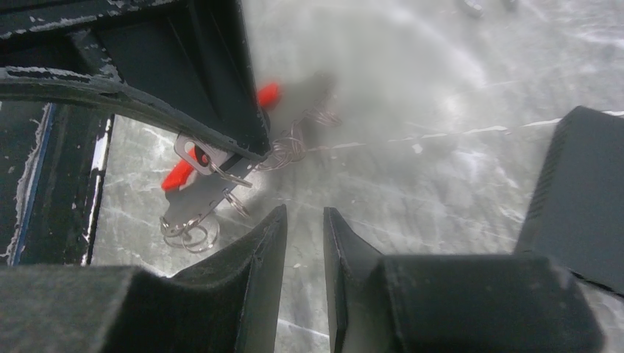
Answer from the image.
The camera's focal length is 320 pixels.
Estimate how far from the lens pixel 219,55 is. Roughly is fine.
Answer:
140mm
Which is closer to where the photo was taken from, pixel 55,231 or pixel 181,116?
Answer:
pixel 181,116
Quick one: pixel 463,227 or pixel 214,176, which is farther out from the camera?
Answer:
pixel 463,227
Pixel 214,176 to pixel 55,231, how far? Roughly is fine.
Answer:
179mm
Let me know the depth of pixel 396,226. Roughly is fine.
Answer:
216mm
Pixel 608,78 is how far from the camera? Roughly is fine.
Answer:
225mm
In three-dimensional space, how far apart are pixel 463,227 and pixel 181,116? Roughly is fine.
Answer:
181mm
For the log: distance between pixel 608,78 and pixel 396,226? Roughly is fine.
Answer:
186mm
